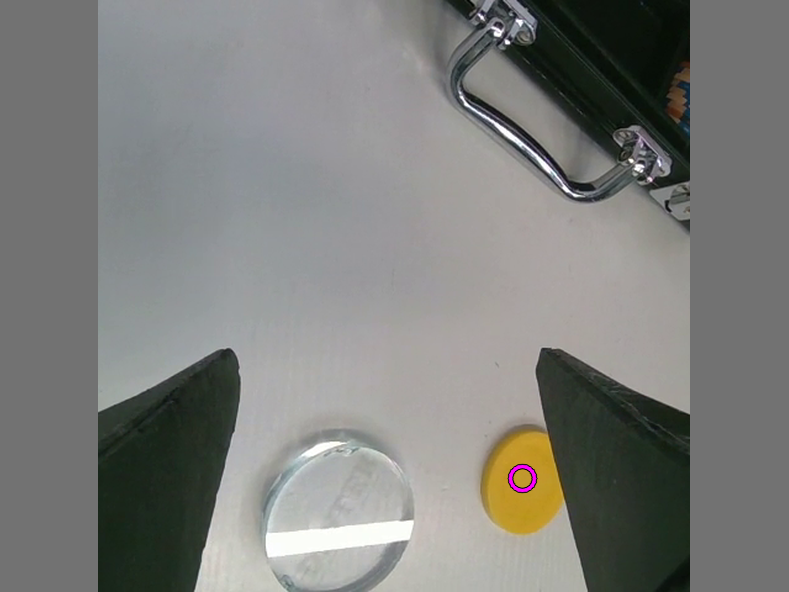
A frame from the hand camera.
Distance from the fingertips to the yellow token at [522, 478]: 142 mm.
